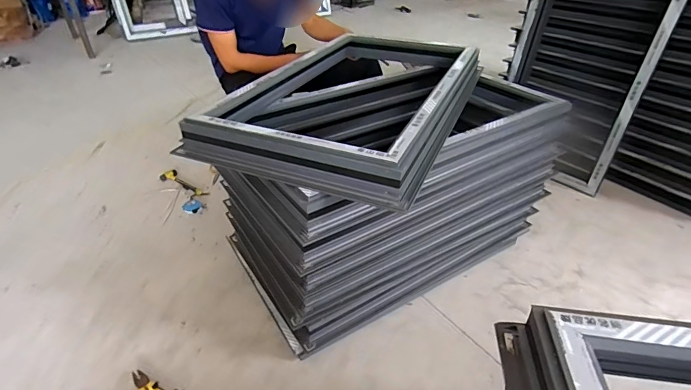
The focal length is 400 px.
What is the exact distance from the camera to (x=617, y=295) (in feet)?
4.278

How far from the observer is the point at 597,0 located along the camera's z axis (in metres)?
1.555

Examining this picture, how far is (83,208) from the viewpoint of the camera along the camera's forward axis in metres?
1.673

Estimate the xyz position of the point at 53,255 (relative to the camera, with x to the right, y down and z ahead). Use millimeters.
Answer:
(-1057, 220, 1439)

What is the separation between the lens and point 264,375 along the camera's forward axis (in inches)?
41.52

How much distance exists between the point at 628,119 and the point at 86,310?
2041mm

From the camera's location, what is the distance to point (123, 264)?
54.92 inches

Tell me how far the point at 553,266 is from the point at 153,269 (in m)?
1.367

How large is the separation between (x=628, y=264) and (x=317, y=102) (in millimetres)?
1215

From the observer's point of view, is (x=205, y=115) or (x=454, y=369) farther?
(x=454, y=369)

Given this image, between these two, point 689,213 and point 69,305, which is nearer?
point 69,305

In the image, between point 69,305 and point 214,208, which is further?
point 214,208

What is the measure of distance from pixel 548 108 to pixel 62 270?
1.642 meters

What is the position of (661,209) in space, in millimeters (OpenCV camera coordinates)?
(1273, 57, 1598)

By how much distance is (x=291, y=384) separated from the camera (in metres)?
1.026

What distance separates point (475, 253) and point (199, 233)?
3.361 feet

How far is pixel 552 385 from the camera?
38.1cm

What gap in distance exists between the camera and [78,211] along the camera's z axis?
1655 millimetres

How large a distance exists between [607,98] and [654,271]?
2.279 ft

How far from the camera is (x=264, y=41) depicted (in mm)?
1582

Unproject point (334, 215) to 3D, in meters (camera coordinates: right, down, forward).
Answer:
(-0.021, 0.042, 0.797)

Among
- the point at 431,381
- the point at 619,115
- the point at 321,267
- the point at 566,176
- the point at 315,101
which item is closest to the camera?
the point at 321,267

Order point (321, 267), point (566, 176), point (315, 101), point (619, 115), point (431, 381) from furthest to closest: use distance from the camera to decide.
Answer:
point (566, 176) > point (619, 115) > point (315, 101) > point (431, 381) > point (321, 267)
